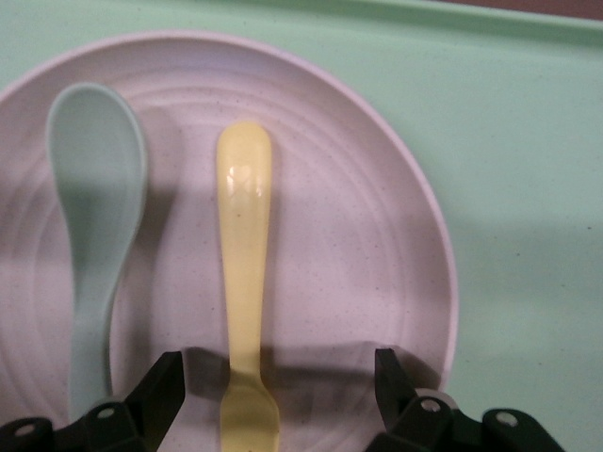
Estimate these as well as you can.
Q1. Which one's nearer, pixel <407, 112> or pixel <437, 404>? Answer in JSON.
A1. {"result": "pixel <437, 404>"}

Q2. Give the depth of pixel <71, 381> relative to the camera. Use mm. Answer in JSON.
A2. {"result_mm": 136}

Q3. Find the distance between pixel <343, 388> and the camera. Use mm. Answer in JSON.
A3. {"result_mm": 157}

Q4. What is the distance between the fork at pixel <246, 282> and pixel <407, 112>, measured point to point in mm? Answer in JSON.
A4. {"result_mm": 96}

